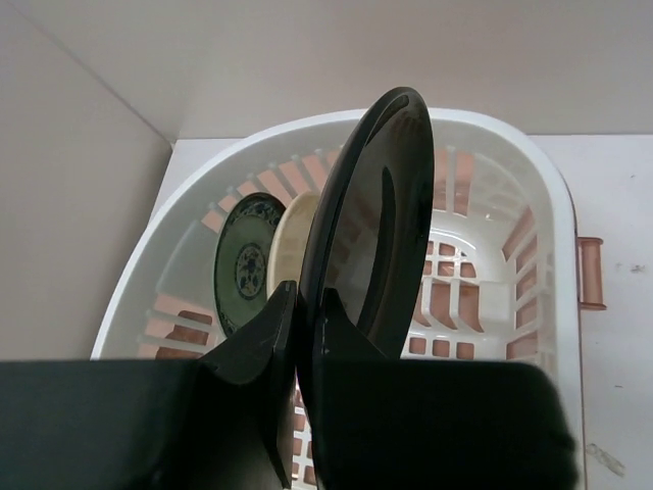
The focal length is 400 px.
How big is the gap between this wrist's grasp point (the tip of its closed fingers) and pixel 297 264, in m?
0.180

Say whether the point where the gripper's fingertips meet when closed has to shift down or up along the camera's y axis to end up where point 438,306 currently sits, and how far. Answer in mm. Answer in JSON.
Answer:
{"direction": "down", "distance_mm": 35}

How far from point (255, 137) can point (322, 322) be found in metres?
0.260

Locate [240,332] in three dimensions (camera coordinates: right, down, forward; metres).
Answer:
(-0.021, 0.020, 0.097)

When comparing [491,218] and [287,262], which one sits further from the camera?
[491,218]

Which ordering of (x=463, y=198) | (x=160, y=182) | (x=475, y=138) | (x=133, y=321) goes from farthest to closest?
(x=160, y=182), (x=463, y=198), (x=133, y=321), (x=475, y=138)

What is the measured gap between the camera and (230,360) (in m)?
0.078

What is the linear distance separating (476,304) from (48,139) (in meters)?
0.488

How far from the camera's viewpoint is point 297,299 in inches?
4.80

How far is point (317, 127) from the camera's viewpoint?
318 mm

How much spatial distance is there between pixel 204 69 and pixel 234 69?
0.121 feet

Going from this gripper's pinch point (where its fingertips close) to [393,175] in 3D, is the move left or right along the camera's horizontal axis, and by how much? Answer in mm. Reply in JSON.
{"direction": "right", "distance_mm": 37}

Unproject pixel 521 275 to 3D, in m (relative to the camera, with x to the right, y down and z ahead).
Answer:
(0.147, 0.020, 0.301)

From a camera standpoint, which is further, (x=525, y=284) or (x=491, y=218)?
(x=491, y=218)

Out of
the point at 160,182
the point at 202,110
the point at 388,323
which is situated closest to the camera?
the point at 388,323

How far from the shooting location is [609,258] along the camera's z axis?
14.53 inches

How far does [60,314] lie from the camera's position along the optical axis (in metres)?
0.476

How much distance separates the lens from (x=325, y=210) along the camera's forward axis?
0.117 metres

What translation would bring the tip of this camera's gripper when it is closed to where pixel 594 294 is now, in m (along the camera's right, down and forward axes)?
(0.165, 0.011, 0.086)

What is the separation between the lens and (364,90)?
1.387ft

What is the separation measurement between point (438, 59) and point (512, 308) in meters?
0.230

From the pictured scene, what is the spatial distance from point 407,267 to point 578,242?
0.111 metres

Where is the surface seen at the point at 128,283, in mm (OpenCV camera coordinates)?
(-160, 28, 322)

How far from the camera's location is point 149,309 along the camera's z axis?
0.342m

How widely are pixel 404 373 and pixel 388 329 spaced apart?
0.181m

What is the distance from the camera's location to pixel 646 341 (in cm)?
34.0

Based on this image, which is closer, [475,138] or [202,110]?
[475,138]
